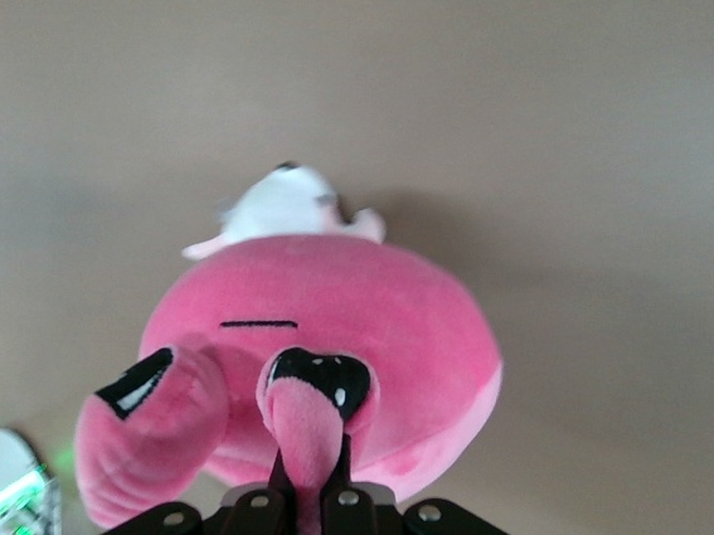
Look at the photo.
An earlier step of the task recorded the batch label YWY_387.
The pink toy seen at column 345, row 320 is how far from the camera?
19.3 cm
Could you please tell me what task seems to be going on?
The robot seems to be picking up or moving a soft toy.
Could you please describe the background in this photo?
The background is a plain, blurry beige-grey surface.
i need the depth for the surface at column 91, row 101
66.1 cm
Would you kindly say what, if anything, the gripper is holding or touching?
The gripper appears to be pinching part of a pink plush toy.
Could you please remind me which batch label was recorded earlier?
YWY_387
